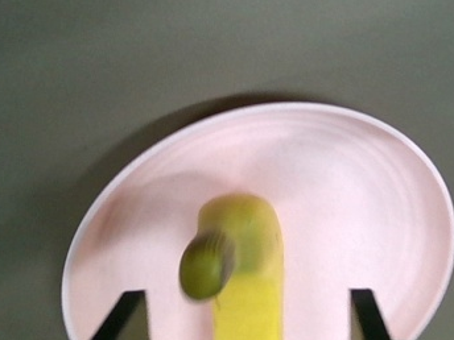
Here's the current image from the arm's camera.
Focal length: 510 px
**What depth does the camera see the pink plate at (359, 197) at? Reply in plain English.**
The pink plate sits 25.6 centimeters from the camera.

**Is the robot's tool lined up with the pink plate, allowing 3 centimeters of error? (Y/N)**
N

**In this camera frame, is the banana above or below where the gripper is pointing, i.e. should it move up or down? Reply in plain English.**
As shown by the wrist cam, the gripper reaches the banana in aim by moving up.

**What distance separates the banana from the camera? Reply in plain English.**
The banana is at a depth of 17.4 centimeters.

